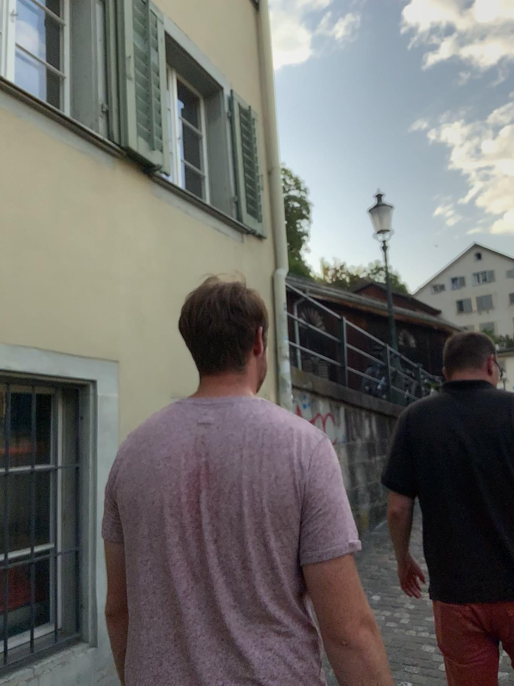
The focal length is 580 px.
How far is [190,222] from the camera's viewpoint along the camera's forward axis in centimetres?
416

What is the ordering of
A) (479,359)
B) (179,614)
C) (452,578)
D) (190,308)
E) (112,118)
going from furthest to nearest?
(112,118) → (479,359) → (452,578) → (190,308) → (179,614)

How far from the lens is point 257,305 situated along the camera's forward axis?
1246 millimetres

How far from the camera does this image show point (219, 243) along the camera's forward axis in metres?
4.57

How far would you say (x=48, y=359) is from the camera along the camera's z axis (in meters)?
2.79

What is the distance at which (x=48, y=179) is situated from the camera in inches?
116

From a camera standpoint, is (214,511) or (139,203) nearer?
(214,511)

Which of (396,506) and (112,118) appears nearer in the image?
(396,506)

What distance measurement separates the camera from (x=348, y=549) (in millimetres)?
1039

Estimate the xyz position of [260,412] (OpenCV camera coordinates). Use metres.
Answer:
(0.00, 0.14, 1.09)

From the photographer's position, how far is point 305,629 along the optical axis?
3.44ft

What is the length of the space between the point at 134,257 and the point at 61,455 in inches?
48.9

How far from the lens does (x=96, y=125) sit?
11.2 ft

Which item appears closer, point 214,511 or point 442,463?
point 214,511

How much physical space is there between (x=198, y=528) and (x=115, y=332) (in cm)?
241

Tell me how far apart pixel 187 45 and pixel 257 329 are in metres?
3.88

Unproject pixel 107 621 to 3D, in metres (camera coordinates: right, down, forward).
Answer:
(-0.30, 0.55, 1.14)

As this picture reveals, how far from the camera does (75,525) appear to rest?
10.2 ft

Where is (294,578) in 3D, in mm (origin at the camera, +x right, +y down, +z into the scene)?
(64, 420, 1021)

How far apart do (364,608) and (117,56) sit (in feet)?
11.4

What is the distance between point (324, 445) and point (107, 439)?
2182 millimetres

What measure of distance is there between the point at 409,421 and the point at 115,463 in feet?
3.70

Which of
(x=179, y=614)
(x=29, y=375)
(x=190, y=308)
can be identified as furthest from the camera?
(x=29, y=375)
